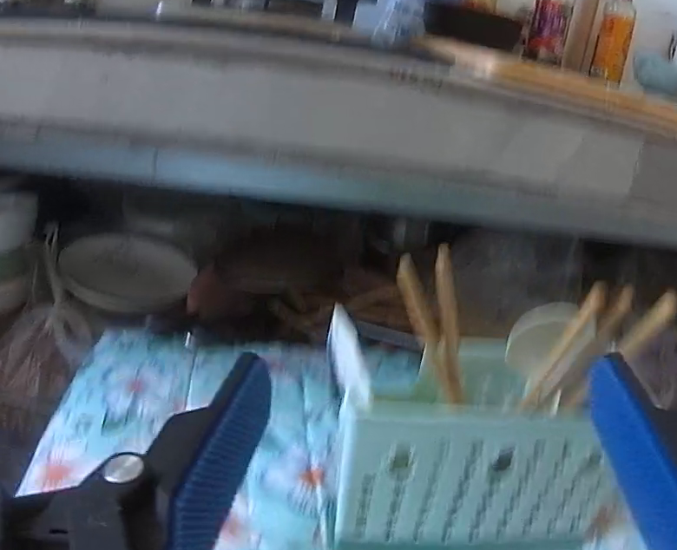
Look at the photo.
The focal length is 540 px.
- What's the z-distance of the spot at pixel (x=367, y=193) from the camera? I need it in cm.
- ~41.6 centimeters
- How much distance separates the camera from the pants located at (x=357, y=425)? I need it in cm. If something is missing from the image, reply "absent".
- absent
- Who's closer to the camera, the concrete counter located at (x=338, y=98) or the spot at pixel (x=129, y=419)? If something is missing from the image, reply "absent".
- the concrete counter located at (x=338, y=98)
